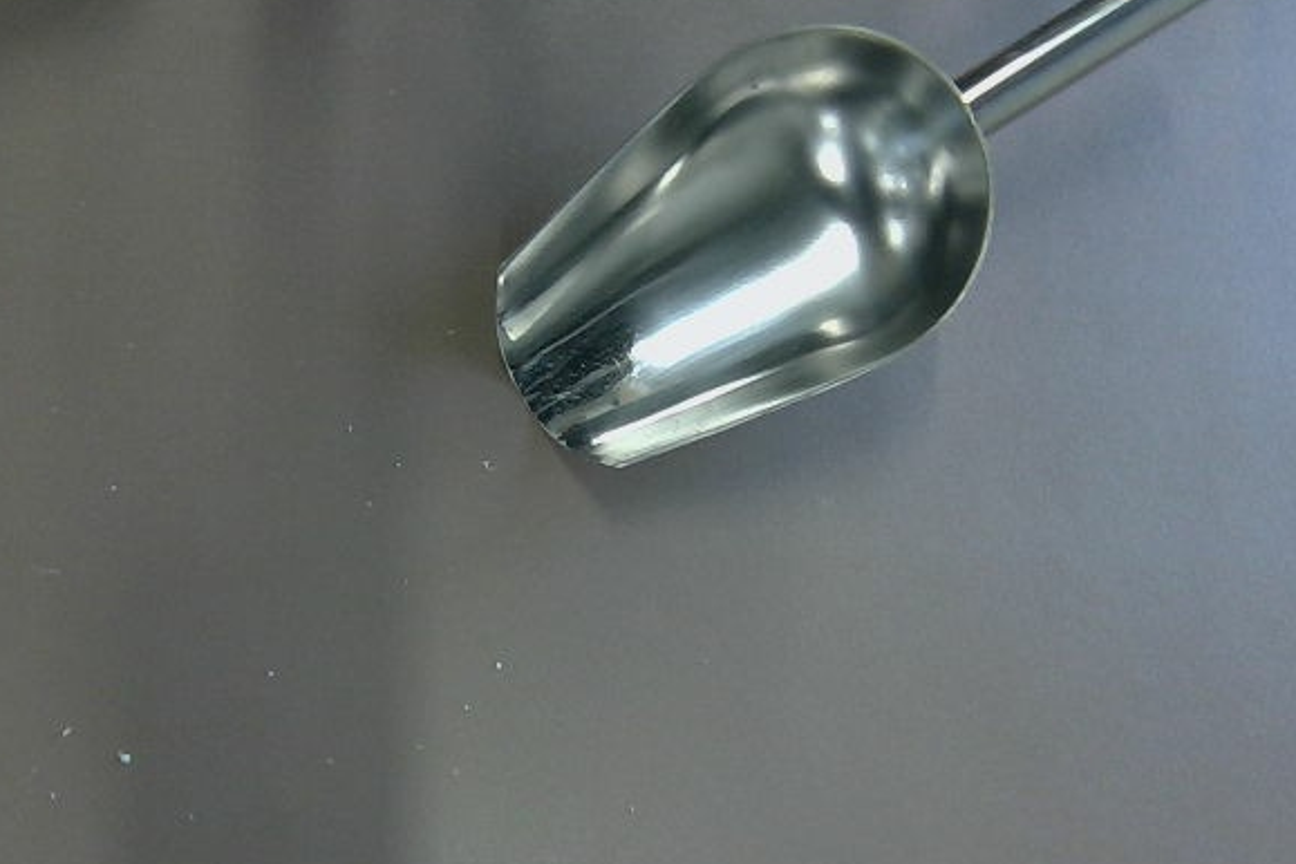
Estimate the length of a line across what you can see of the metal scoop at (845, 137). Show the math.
Real span: about 8.9 cm
Edges: (760, 42), (970, 278)
Span in pixels = sqrt((970 - 760)^2 + (278 - 42)^2) = 316 px
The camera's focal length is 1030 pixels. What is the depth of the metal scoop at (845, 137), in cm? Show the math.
Distance from the camera = focal length * real span / span in pixels = 1030 * 8.9 / 316 = 29.0 cm
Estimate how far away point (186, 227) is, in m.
0.322
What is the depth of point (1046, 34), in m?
0.283
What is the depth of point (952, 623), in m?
0.329
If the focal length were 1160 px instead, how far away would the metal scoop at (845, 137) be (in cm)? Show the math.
Distance from the camera = focal length * real span / span in pixels = 1160 * 8.9 / 316 = 32.7 cm
